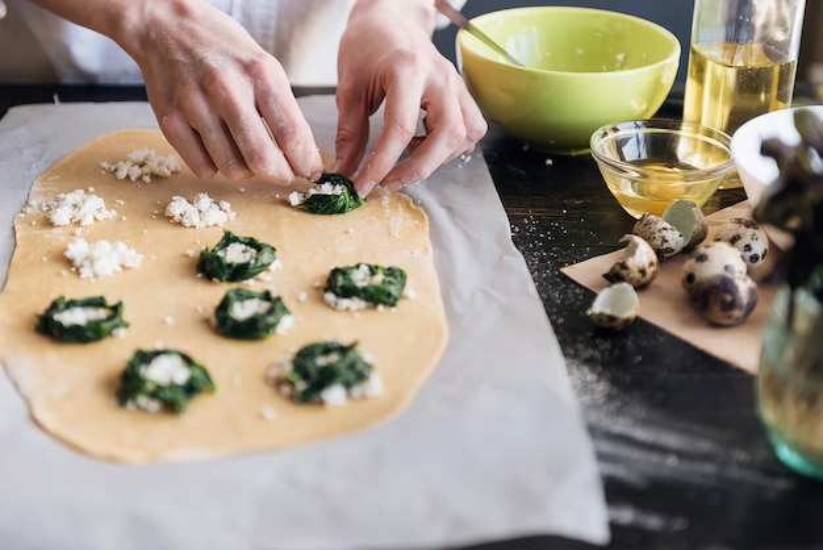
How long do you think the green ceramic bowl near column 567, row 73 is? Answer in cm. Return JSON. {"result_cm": 19.2}
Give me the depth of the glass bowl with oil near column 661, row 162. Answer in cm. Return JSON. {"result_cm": 118.7}
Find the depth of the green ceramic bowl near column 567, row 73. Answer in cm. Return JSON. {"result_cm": 121.7}
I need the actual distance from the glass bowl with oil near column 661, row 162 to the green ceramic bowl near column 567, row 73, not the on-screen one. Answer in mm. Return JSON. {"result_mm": 119}
